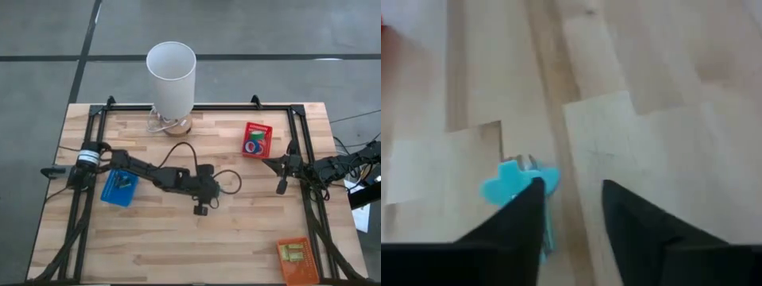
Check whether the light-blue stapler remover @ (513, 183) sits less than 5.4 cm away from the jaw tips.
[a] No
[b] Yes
b

